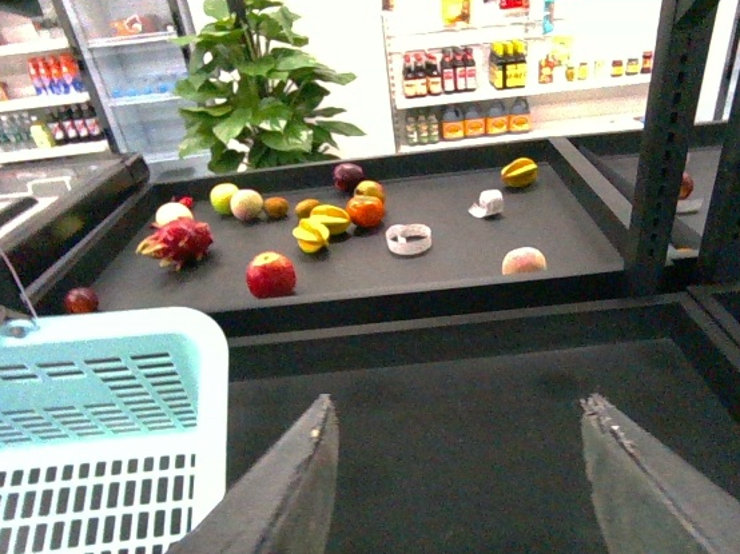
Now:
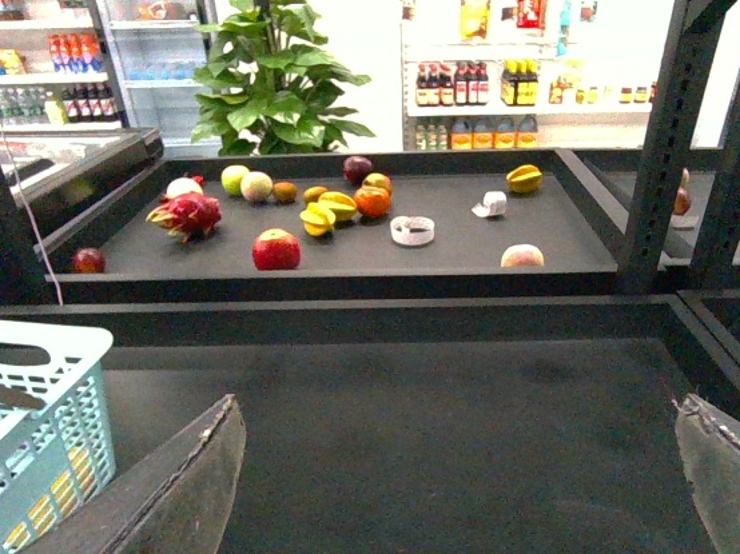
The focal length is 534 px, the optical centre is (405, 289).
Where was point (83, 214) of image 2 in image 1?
[72, 250]
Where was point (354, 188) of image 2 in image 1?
[346, 198]
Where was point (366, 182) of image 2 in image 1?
[358, 191]
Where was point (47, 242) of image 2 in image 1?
[37, 285]
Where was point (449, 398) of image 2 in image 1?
[460, 423]
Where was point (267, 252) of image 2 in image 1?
[262, 278]
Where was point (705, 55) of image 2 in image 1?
[701, 44]
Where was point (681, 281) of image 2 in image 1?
[691, 275]
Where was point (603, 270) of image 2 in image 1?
[608, 270]
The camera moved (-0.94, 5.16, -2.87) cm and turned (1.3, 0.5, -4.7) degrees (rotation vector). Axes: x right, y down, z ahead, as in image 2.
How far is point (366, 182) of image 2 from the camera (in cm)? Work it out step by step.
Same point in image 1: (358, 191)
Lens distortion: small
Without the rotation = (358, 191) rotated by (-1.3, -0.5, 4.7) degrees = (361, 200)
Parallax in y = 200 - 182 = 18 px
Pixels from centre = 200 - 289 = -89 px
Depth = (focal length * move down - pixels from centre * move ahead) / parallax = (534 * 5.16 - (-89) * (-2.87)) / 18 = (2755.44 - 255.43) / 18 = 2500.01 / 18 = 138.9 cm
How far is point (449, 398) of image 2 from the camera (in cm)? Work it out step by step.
Same point in image 1: (460, 423)
Lens distortion: small
Without the rotation = (460, 423) rotated by (-1.3, -0.5, 4.7) degrees = (444, 440)
Parallax in y = 440 - 398 = 42 px
Pixels from centre = 440 - 289 = 151 px
Depth = (focal length * move down - pixels from centre * move ahead) / parallax = (534 * 5.16 - 151 * (-2.87)) / 42 = (2755.44 - (-433.37)) / 42 = 3188.81 / 42 = 75.9 cm
